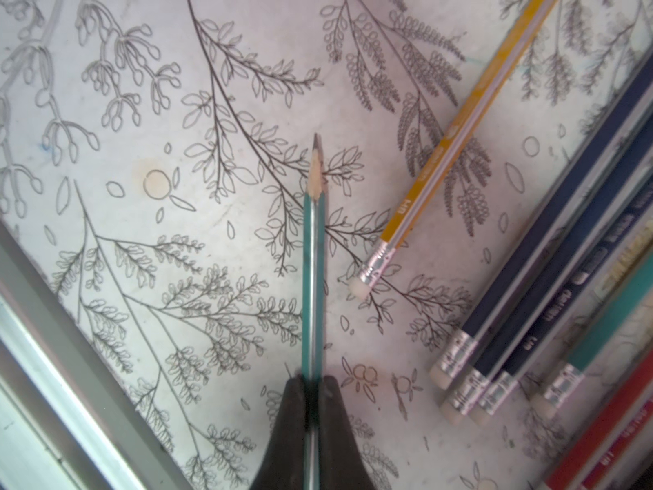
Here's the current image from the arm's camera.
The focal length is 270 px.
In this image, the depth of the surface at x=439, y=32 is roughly 9.4 centimeters.
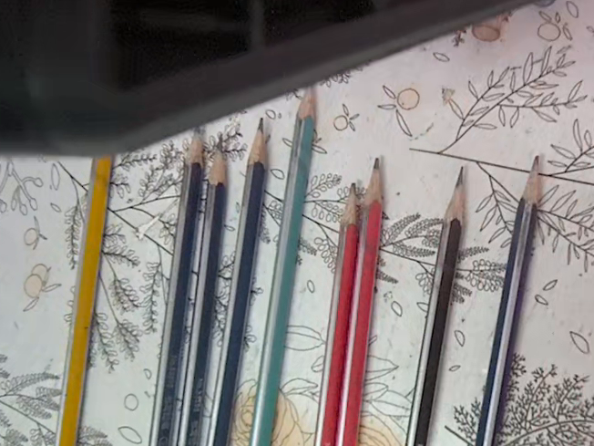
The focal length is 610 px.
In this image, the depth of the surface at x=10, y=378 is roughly 28.8 centimeters.
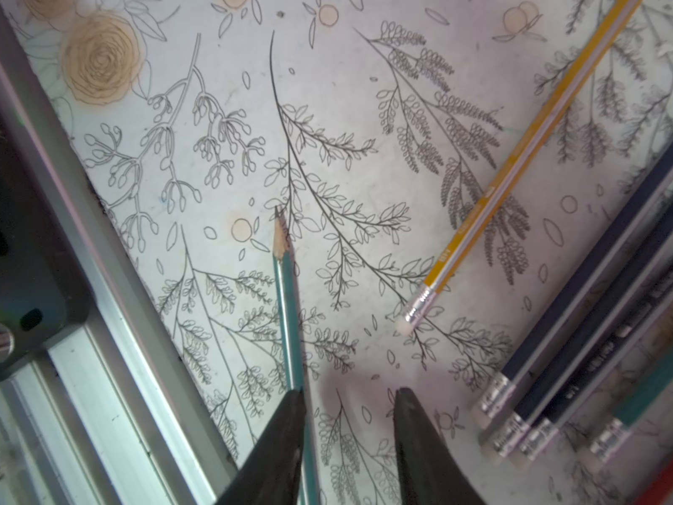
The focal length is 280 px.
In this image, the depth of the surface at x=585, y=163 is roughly 10.3 centimeters.
